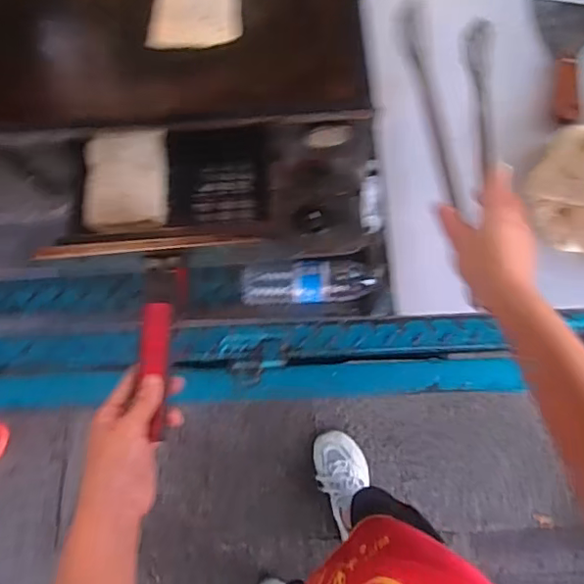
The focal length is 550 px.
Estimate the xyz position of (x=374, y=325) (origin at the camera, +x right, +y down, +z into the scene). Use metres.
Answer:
(0.128, 0.045, 0.884)

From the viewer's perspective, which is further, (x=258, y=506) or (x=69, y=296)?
(x=258, y=506)

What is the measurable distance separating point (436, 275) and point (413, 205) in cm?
7.9

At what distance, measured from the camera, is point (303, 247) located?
32.71 inches

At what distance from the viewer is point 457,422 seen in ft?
4.577

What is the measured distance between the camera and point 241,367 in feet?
2.915

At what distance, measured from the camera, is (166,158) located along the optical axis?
25.54 inches

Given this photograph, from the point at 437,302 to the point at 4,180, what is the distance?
57.4 centimetres

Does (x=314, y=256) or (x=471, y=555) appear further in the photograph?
(x=471, y=555)

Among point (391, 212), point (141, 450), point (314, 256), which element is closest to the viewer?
point (141, 450)

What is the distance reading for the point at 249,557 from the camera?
4.419 ft

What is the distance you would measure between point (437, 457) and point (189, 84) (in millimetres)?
1100

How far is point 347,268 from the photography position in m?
0.861

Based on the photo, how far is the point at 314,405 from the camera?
4.625 feet

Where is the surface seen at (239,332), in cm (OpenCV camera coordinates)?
(-8.5, 5.7, 89.8)

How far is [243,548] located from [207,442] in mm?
237

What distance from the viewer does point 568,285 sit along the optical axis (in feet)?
2.180

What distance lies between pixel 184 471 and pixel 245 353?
1.959 feet

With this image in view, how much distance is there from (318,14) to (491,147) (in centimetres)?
27.5

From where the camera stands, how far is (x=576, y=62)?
2.057 ft

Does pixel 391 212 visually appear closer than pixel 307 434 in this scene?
Yes

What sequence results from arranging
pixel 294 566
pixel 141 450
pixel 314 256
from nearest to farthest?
pixel 141 450, pixel 314 256, pixel 294 566

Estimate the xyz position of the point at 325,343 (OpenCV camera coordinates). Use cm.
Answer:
(5.2, 7.3, 88.9)
